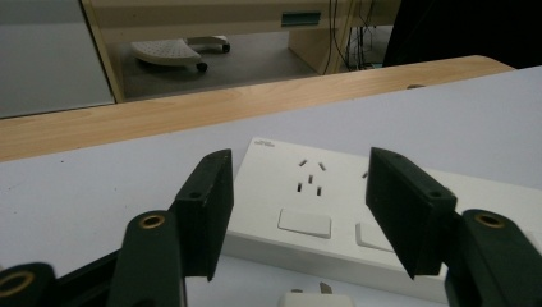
est. distance the white power strip @ column 332, row 216 to the wooden strip @ column 191, row 109 = 21.7 cm
closer to camera (the wooden strip @ column 191, row 109 vs the white power strip @ column 332, row 216) = The white power strip
Euclidean distance the surface at column 352, row 215 to the surface at column 192, row 269 = 11.5 cm
the surface at column 352, row 215 camera range = 16.6 cm
